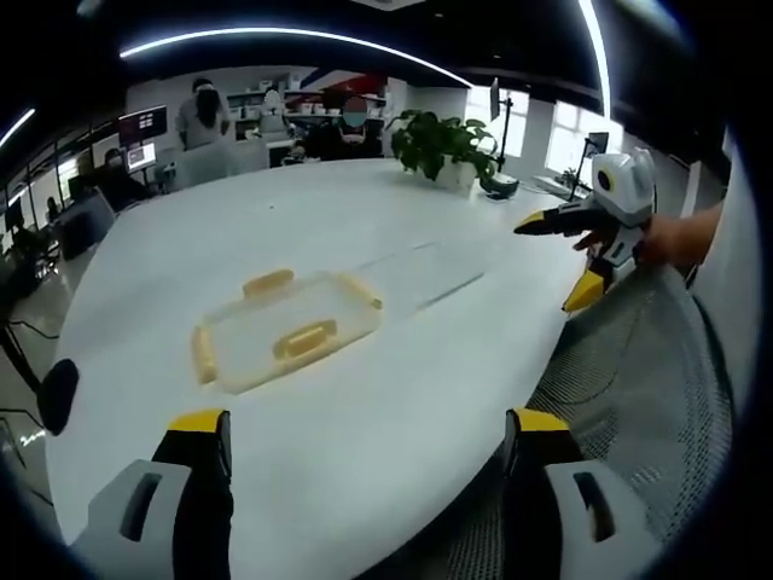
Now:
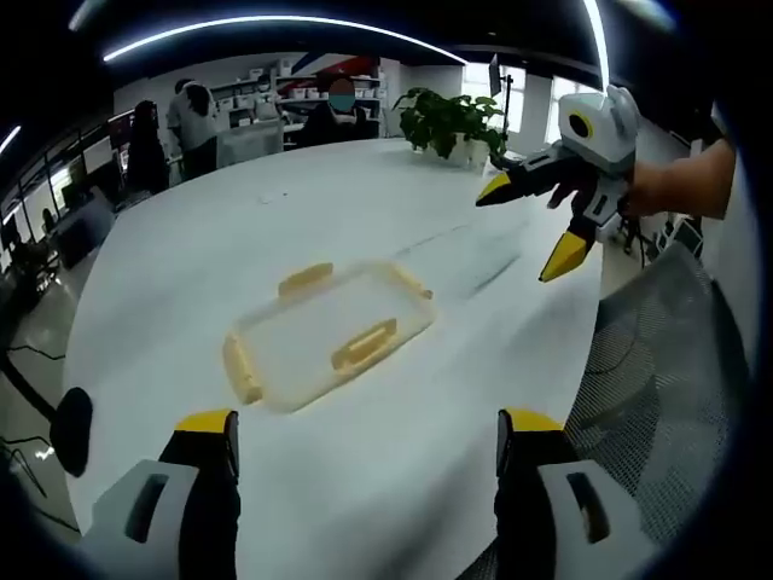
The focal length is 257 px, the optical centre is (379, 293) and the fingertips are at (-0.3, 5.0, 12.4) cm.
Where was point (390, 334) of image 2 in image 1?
[330, 333]
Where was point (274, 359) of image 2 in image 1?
[232, 348]
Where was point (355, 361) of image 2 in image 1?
[296, 354]
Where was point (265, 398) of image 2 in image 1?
[218, 379]
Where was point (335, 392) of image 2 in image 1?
[278, 380]
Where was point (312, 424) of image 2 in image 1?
[252, 405]
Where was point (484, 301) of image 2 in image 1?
[435, 313]
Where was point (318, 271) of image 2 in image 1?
[279, 277]
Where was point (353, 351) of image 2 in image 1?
[292, 343]
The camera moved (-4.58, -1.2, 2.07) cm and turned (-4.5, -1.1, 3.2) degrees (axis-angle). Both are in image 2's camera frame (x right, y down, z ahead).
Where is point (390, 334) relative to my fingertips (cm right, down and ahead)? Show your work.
In image 1: (330, 333)
Lens distortion: small
Corrected for the turn = (330, 333) rotated by (4.5, 1.1, -3.2) degrees = (337, 315)
Shift in x = 337 - 390 = -53 px
Pixels from centre = 337 - 379 = -42 px
Depth = (focal length * move right - pixels from centre * move ahead) / shift = (257 * (-4.58) - (-42) * 2.07) / (-53) = (-1177.06 - (-86.94)) / (-53) = -1090.12 / (-53) = 20.6 cm
Right of the camera = (x - centre x) * depth / focal length = (390 - 379) * 20.6 / 257 = 0.9 cm
Down from the camera = (y - centre y) * depth / focal length = (334 - 293) * 20.6 / 257 = 3.3 cm
Offset = (right, down, depth) - fingertips = (0.9, 3.3, 20.6) - (-0.3, 5.0, 12.4) = (1.2, -1.7, 8.2) cm
If I closed now, would that point be between the fingertips? no
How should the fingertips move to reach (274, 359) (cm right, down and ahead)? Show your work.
In image 1: (232, 348)
Lens distortion: too large to triangulate
Depth ~ 20.1 cm
Right of the camera ~ -8.9 cm
Down from the camera ~ 5.6 cm
Offset = (right, down, depth) - fingertips = (-8.9, 5.6, 20.1) - (-0.3, 5.0, 12.4) = (-8.6, 0.6, 7.7) cm
If I closed now, would that point be between the fingertips? no
